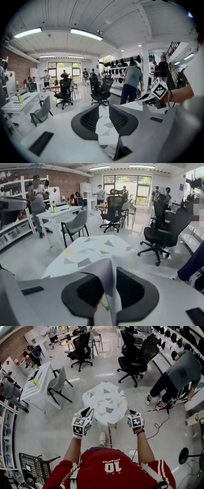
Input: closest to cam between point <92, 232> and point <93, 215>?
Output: Point <92, 232> is in front.
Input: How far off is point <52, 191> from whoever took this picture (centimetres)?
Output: The camera is 228 cm from point <52, 191>.
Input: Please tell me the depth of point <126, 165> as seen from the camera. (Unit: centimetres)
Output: 245 cm from the camera.
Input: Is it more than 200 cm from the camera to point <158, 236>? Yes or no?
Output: No.
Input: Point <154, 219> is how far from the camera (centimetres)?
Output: That's 114 cm.
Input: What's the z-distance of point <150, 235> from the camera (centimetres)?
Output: Point <150, 235> sits about 102 cm away.
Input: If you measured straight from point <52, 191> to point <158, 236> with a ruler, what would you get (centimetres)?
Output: It's about 383 cm.
